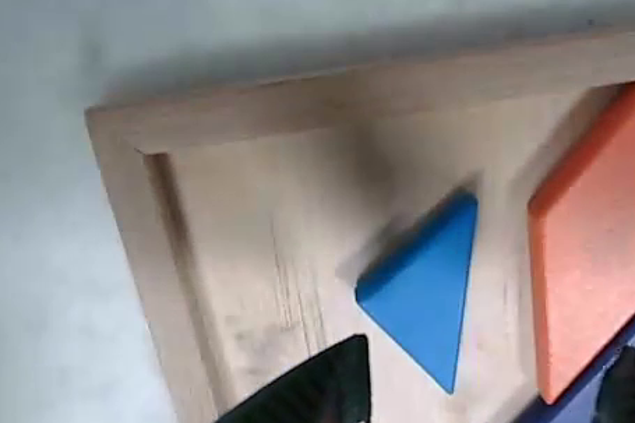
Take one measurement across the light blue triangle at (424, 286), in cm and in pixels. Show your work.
Physical span ~ 2.6 cm
Opposite edges: (357, 277), (467, 292)
Apparent span = sqrt((467 - 357)**2 + (292 - 277)**2) = 111 px
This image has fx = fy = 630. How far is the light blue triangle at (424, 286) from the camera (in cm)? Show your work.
Distance = focal length * physical span / apparent span = 630 * 2.6 / 111 = 14.8 cm
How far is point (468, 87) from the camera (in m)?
0.129
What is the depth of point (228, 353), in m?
0.149
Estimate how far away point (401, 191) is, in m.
0.137
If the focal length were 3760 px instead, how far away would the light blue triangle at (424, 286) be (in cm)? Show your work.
Distance = focal length * physical span / apparent span = 3760 * 2.6 / 111 = 88.1 cm
